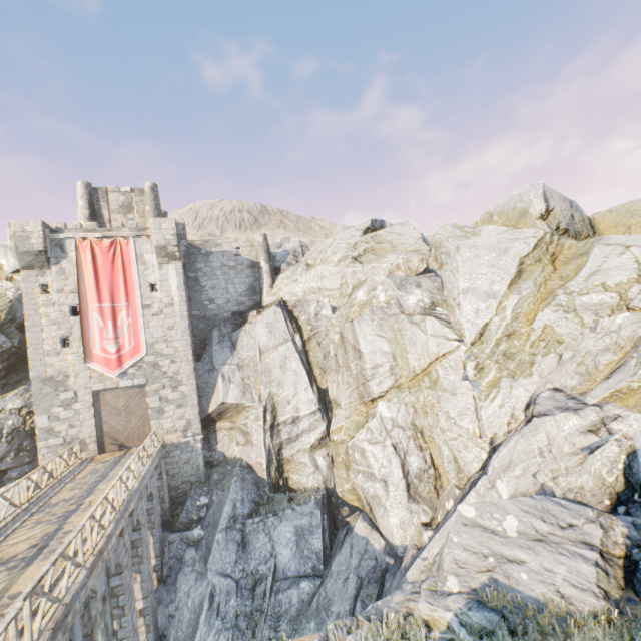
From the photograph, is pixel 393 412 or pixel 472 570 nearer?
pixel 472 570

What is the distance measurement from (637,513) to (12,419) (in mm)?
28969

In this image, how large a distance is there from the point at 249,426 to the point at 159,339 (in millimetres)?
8362

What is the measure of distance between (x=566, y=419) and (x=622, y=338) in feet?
13.3

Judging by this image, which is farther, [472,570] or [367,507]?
[367,507]

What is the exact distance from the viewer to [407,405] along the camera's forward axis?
54.9 feet

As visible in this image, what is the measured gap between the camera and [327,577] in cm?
1516

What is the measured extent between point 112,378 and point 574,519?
2307 cm

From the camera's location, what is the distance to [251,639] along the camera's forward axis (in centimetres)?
1448

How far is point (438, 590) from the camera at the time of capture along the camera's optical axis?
252 inches

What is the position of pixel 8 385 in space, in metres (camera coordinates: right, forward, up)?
(-19.73, 20.27, -4.08)

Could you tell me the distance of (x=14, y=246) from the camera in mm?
18969

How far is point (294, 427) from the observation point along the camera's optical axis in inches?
816

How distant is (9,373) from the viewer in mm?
20531

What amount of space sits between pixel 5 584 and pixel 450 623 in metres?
11.3

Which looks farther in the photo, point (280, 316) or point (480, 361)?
point (280, 316)

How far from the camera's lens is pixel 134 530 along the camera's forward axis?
569 inches

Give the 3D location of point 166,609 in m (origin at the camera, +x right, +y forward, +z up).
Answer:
(-7.72, 16.09, -14.51)

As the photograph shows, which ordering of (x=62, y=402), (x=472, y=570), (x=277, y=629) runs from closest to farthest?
(x=472, y=570) < (x=277, y=629) < (x=62, y=402)

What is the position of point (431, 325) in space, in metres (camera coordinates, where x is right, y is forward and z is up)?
(5.95, 17.22, -0.24)

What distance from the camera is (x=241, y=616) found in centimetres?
1515

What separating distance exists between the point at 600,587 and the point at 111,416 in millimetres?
23416

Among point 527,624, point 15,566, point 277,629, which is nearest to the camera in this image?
point 527,624
